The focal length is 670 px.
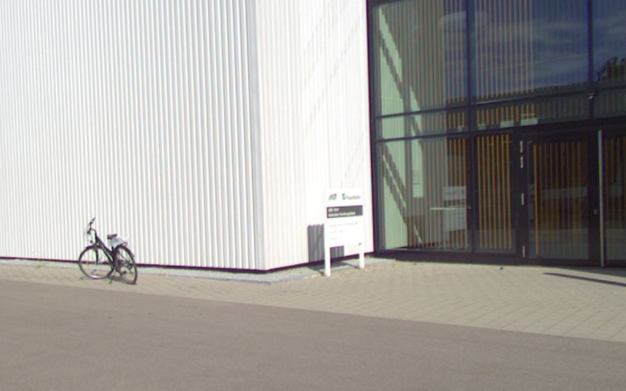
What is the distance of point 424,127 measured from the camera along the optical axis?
1717 cm

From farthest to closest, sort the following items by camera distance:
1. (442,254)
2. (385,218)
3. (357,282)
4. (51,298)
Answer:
1. (385,218)
2. (442,254)
3. (357,282)
4. (51,298)

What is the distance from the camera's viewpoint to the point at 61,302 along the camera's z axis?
9928mm

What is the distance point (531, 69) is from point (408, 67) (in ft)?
7.77

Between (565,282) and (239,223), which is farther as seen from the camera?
(239,223)

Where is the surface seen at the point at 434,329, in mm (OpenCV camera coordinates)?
(1252, 1386, 7359)

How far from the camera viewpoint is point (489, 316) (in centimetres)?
803

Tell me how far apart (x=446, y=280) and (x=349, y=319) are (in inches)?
149

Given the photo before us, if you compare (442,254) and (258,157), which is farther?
(442,254)

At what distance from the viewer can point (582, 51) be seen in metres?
12.6

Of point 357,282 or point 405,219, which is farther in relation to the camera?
point 405,219

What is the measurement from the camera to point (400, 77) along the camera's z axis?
53.2ft

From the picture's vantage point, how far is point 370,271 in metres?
12.9

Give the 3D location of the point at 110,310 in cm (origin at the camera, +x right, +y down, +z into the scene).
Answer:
(-287, 159, 915)

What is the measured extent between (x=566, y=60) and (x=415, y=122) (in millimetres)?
4585

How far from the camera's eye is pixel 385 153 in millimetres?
15428

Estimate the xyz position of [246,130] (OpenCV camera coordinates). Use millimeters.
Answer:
(-1205, -1121, 11898)

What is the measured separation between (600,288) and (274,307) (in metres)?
4.61

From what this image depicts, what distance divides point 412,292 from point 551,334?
3.14 metres

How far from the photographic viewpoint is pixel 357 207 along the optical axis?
42.1 feet

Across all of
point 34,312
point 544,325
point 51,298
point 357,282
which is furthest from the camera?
point 357,282

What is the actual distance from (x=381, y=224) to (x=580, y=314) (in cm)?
721

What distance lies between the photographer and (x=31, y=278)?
519 inches
